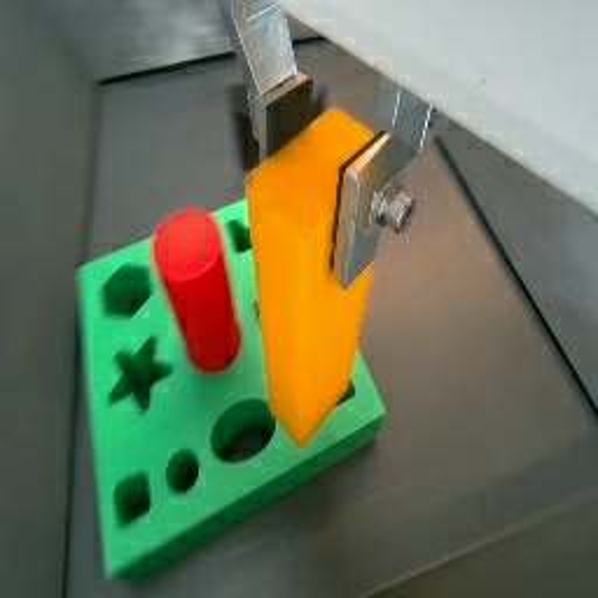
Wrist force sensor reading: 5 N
Operator: Depth reading at the board at x=164, y=491? In cm, please. Tell me briefly.
Robot: Roughly 28.1 cm.
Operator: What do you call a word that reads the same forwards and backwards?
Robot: Such a word is called a palindrome.
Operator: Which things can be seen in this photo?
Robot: A green board with shaped holes, a red cylinder, an orange bar and metal gripper fingers are in view, on a grey surface.
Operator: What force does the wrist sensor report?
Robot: 5 N
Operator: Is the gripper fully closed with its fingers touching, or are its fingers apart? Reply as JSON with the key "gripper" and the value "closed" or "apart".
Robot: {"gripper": "apart"}
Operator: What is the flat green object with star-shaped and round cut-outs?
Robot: It is a shape-sorting board with holes for pegs or blocks.
